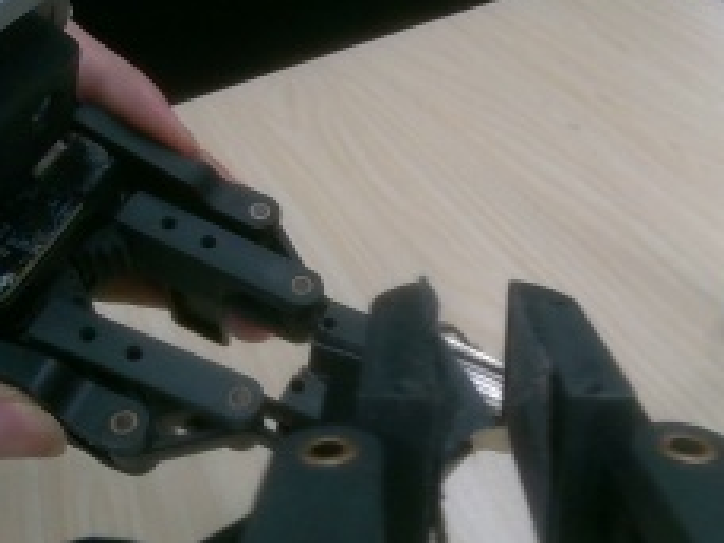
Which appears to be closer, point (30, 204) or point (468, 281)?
point (30, 204)

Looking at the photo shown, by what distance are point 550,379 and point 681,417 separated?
23.8 cm

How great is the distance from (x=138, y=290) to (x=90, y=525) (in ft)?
0.498

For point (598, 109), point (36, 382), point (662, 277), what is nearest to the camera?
point (36, 382)

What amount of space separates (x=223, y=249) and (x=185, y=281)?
0.015m

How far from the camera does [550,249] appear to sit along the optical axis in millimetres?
366

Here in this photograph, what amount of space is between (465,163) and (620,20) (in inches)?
8.75

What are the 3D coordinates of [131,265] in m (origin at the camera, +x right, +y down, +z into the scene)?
(-0.057, -0.001, 0.176)

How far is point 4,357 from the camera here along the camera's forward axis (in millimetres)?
140

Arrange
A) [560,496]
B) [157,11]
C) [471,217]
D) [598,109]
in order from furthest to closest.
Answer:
1. [157,11]
2. [598,109]
3. [471,217]
4. [560,496]

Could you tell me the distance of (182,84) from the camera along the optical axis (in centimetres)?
56.9

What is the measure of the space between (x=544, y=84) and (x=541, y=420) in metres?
0.446

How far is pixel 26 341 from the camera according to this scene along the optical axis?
0.480 ft

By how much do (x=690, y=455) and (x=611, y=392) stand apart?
1.0cm

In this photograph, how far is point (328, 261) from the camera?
0.383m

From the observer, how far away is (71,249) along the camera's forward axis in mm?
160

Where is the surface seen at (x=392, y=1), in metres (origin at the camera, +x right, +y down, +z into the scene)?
(0.028, -0.240, 0.621)

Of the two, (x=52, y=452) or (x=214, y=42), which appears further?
(x=214, y=42)

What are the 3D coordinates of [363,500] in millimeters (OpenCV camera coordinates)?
(0, 21, 62)

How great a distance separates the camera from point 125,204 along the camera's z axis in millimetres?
172

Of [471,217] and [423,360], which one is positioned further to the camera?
[471,217]

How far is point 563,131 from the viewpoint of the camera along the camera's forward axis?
442 mm

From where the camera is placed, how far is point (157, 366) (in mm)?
146
